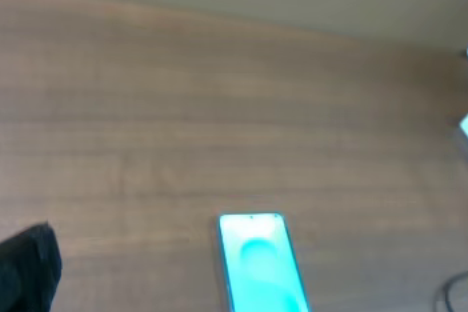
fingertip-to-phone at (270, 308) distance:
30cm
